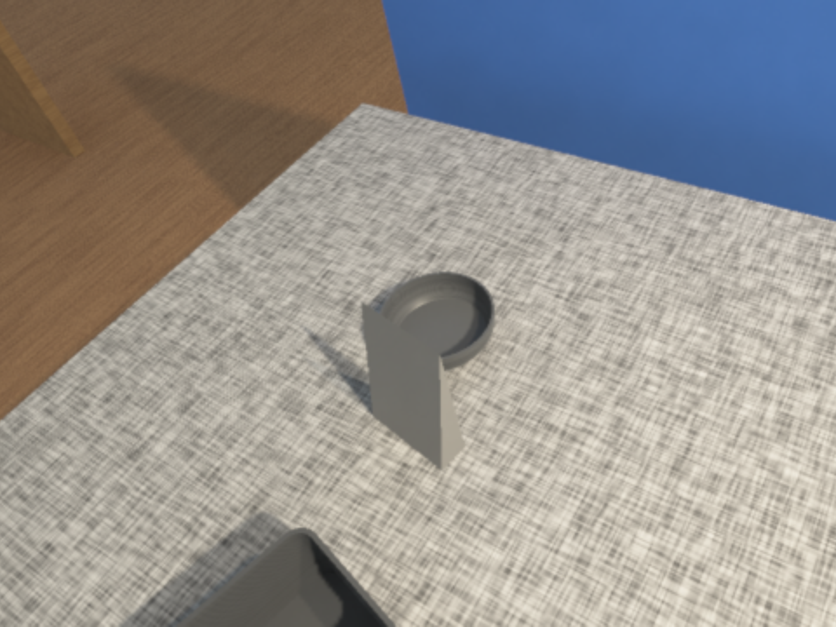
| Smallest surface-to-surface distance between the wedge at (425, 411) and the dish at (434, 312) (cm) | 1.5 |
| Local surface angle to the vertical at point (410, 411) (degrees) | 13 |
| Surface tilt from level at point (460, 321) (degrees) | 0 |
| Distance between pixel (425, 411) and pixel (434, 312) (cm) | 11.3 |
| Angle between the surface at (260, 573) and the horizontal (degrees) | 89 |
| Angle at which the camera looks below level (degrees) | 47 |
